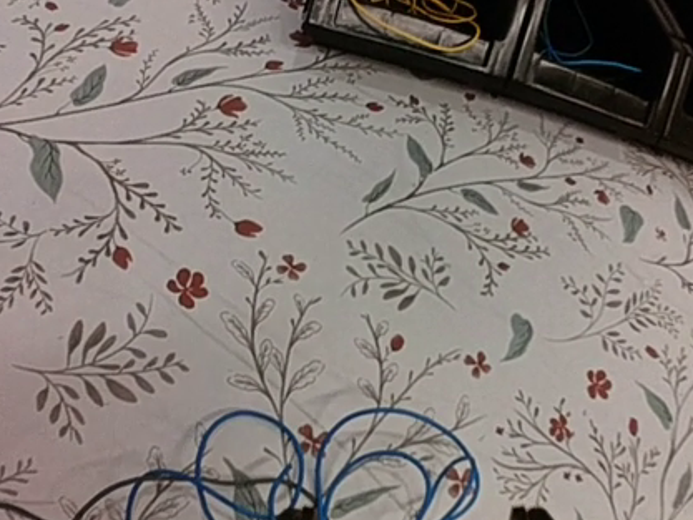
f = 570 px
the spot at pixel 346,409 depth: 0.219 m
camera proximity the spot at pixel 120,363 vs the spot at pixel 285,153: The spot at pixel 120,363
real distance the spot at pixel 298,158 to the spot at pixel 552,44: 0.247 m
